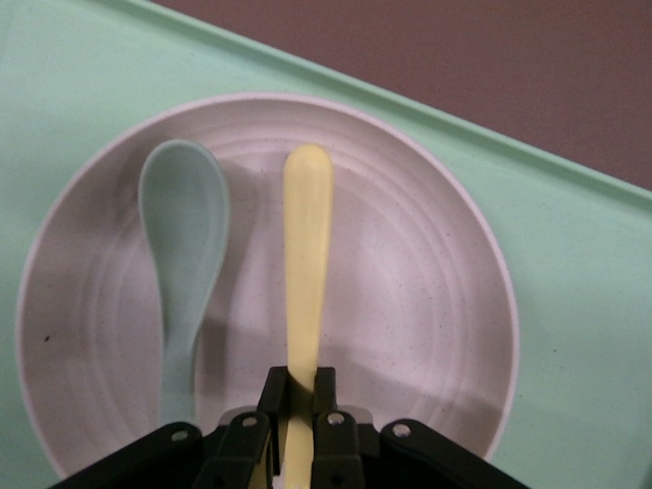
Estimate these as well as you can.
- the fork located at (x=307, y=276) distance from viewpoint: 15 cm
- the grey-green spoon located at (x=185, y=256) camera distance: 17 cm
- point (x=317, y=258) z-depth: 15 cm
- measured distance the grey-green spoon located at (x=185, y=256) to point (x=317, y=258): 6 cm
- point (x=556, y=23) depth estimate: 17 cm
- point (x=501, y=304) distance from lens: 17 cm
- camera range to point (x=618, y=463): 18 cm
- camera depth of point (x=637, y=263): 17 cm
